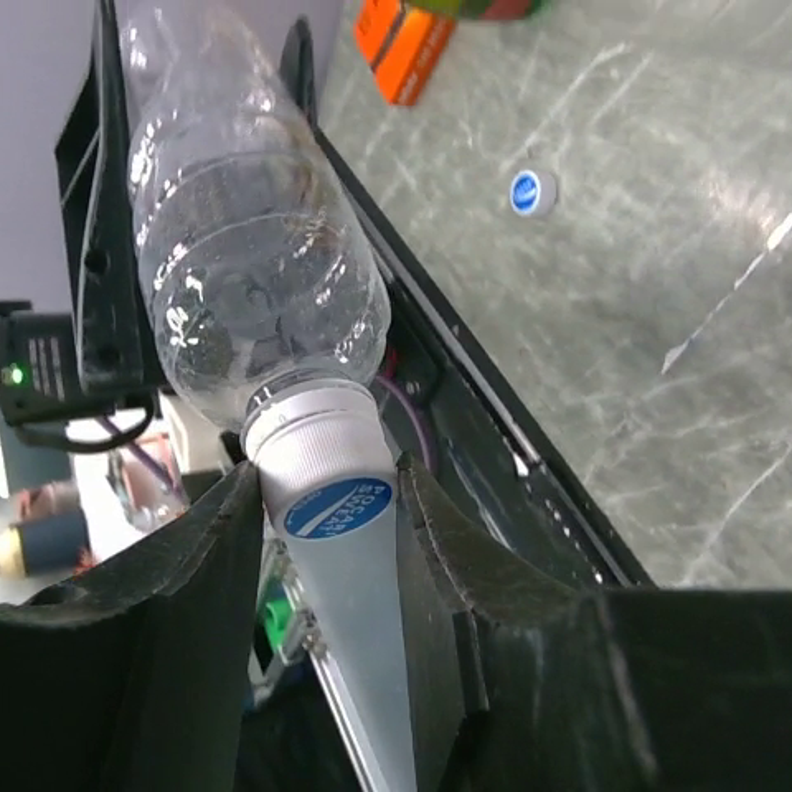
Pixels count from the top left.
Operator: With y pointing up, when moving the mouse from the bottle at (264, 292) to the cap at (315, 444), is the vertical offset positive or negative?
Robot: negative
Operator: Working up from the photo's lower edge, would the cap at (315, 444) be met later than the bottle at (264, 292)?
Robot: no
